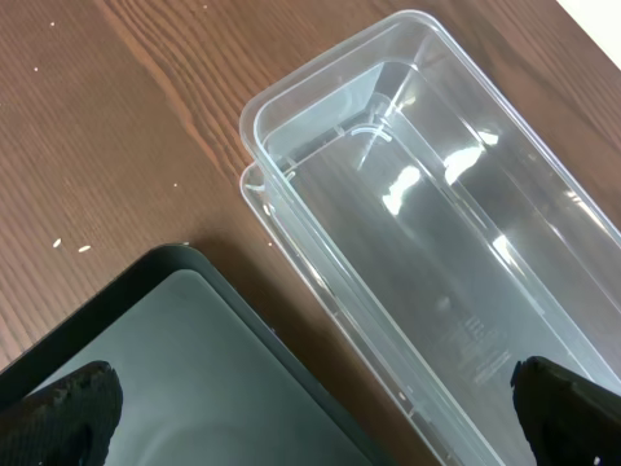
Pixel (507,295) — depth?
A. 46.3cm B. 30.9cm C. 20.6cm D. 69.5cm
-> B.
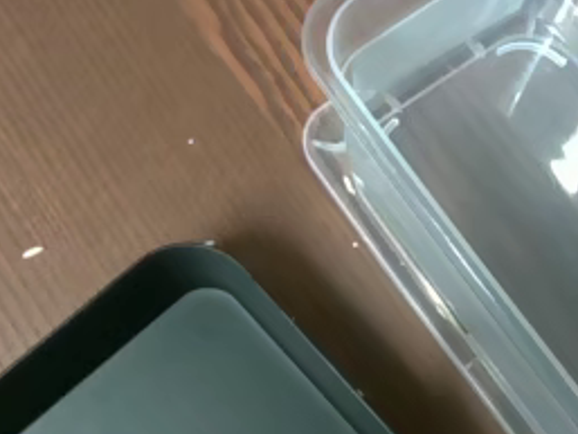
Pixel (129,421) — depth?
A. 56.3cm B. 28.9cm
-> B.
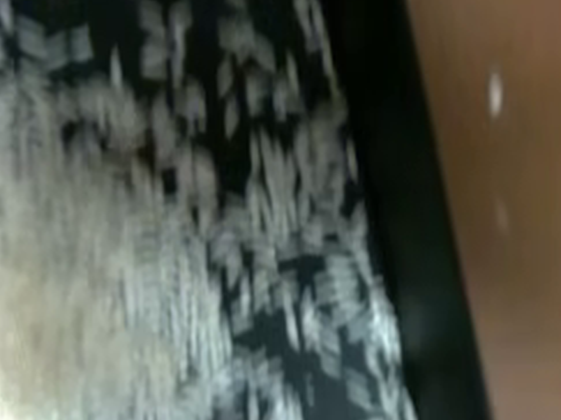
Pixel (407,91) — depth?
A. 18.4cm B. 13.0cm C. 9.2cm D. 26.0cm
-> A.
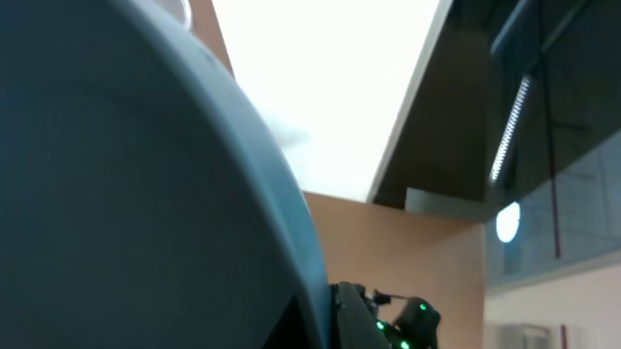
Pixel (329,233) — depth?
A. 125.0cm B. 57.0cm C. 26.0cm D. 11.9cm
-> A.
